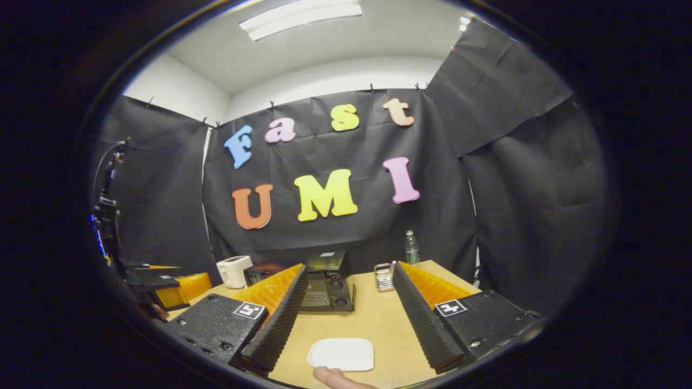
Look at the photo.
[request] Tell me: the point at (451, 265) or the point at (413, 257), which is nearer the camera?
[reply] The point at (413, 257).
[request] I need to know: is the point at (453, 202) nearer the camera than the point at (392, 106) is? Answer yes or no.
[reply] Yes.
[request] Please determine how far apart the point at (453, 202) and the point at (272, 186) are. [cm]
[reply] 113.9 centimeters.
[request] Between the point at (317, 292) and the point at (272, 186), which is at greater depth?
[reply] The point at (272, 186).
[request] From this vantage point, how far off is the point at (456, 128), in cm?
[reply] 88.6 centimeters.
